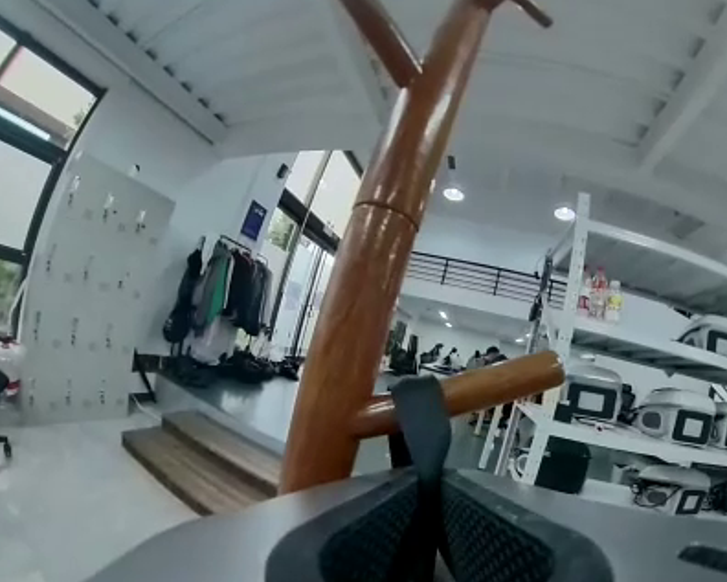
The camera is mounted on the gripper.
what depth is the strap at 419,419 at Somewhere near 0.09m.
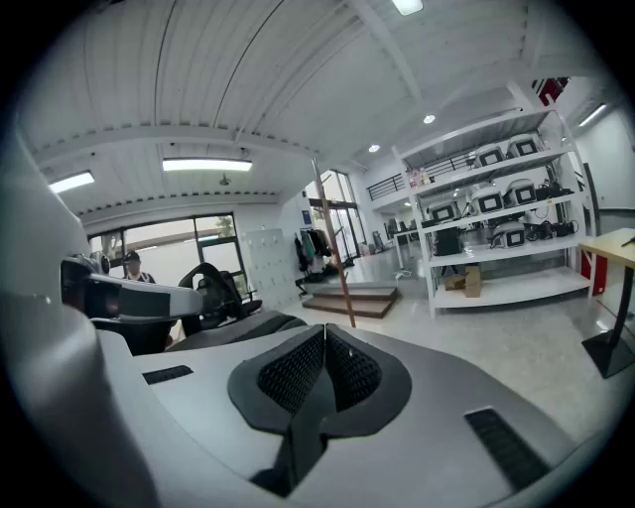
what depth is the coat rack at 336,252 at Somewhere near 0.97m.
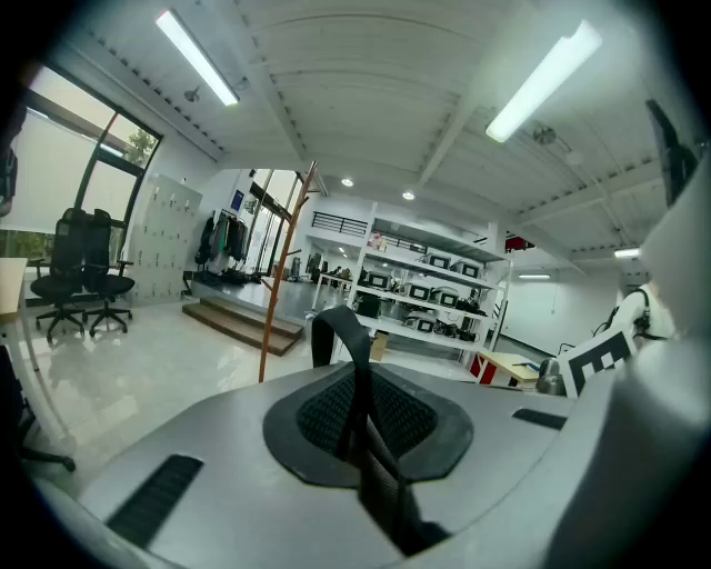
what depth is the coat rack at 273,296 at Somewhere near 0.85m.
